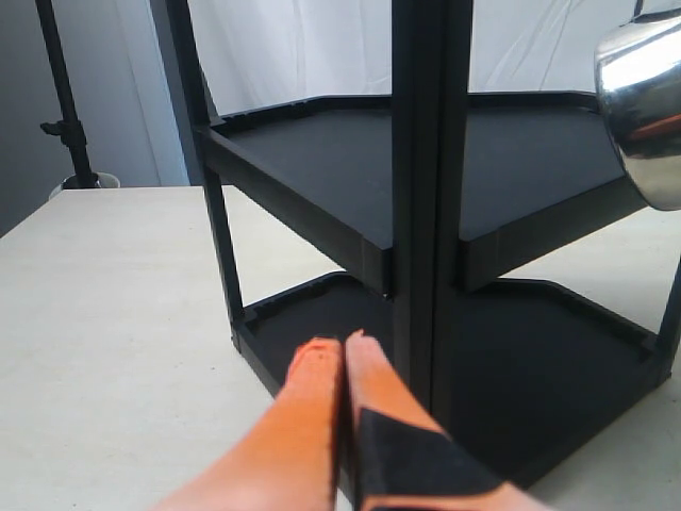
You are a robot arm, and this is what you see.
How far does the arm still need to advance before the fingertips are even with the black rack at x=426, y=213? About 7.7 cm along the axis.
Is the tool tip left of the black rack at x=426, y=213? yes
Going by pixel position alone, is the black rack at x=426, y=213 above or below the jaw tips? In the shot, the black rack at x=426, y=213 is above the jaw tips.
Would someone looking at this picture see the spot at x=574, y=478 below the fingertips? Yes.
